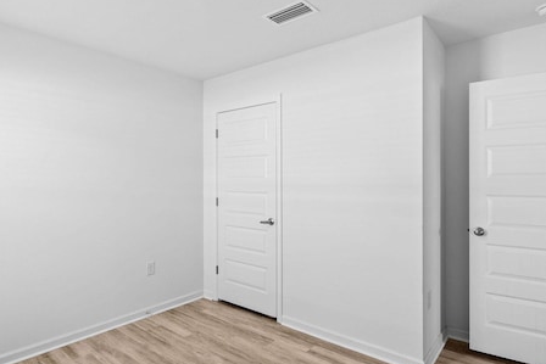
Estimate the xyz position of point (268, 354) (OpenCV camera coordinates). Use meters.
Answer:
(-0.04, 1.33, 2.66)

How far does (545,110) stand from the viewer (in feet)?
8.03

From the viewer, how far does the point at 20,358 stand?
2523mm

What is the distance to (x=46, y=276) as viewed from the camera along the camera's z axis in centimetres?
271

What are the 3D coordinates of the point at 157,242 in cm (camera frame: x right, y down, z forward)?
(-118, 62, 350)

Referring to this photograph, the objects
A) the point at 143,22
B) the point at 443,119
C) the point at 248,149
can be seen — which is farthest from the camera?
the point at 248,149

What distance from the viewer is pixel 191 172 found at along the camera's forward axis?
3844 millimetres

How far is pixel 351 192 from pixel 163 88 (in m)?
2.18

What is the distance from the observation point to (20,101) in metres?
2.57

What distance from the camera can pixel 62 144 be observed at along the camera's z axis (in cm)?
280

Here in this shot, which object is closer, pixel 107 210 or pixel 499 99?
pixel 499 99

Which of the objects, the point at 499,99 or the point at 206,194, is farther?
the point at 206,194

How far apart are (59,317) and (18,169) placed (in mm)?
1223

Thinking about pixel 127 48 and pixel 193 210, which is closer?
pixel 127 48

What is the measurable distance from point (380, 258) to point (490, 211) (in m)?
0.88

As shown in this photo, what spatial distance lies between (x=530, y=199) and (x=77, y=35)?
3599mm

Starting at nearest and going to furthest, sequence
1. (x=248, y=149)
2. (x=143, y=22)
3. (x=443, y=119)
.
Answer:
(x=143, y=22)
(x=443, y=119)
(x=248, y=149)

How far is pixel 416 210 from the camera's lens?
98.4 inches

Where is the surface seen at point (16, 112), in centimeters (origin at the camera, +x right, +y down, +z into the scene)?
(-193, -52, 255)

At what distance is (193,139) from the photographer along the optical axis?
3.86 metres

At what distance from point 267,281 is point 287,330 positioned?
485mm

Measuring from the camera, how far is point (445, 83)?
3001 millimetres

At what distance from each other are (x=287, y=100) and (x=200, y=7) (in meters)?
1.16
